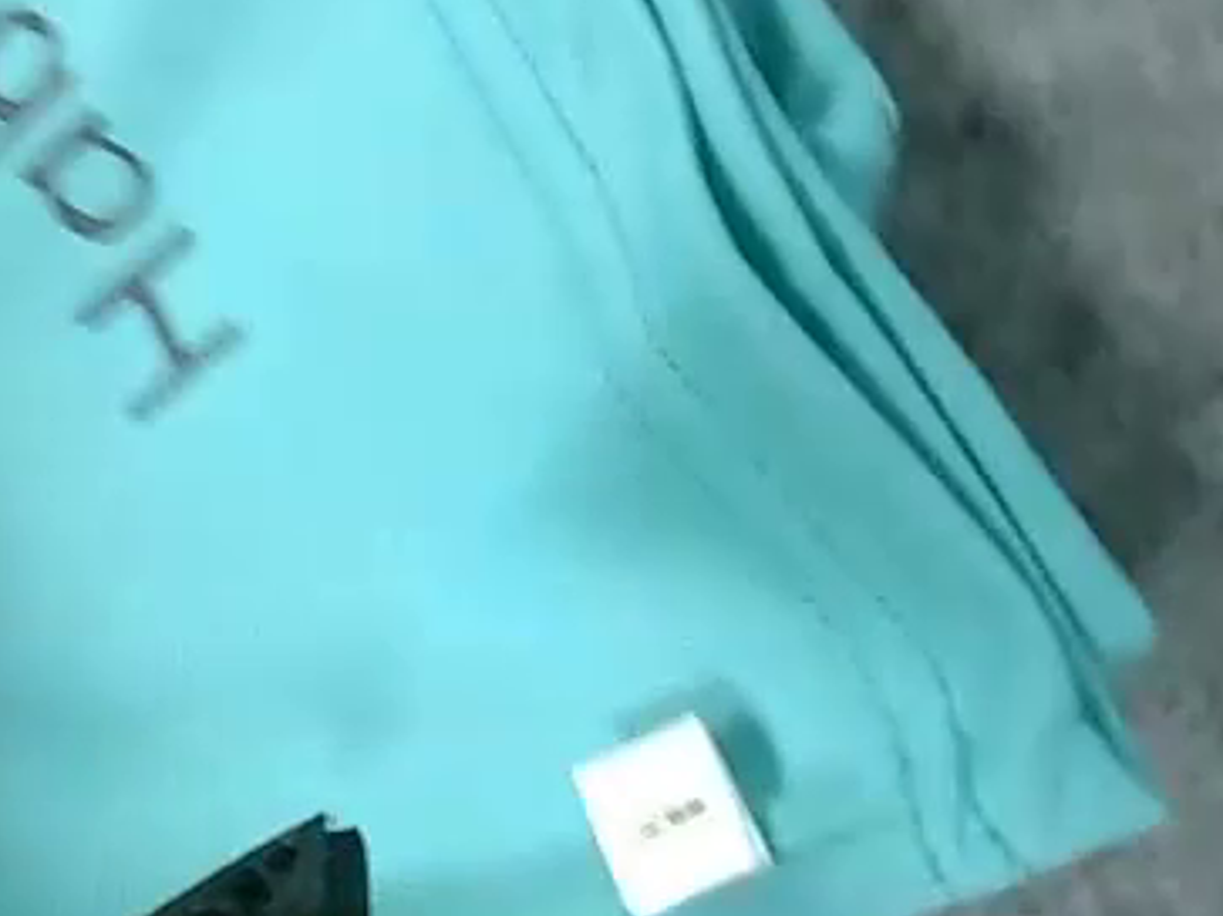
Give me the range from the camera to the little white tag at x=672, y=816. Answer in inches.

About 6.4 in.

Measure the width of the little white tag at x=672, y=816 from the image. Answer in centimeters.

I'd put it at 1.7 cm.

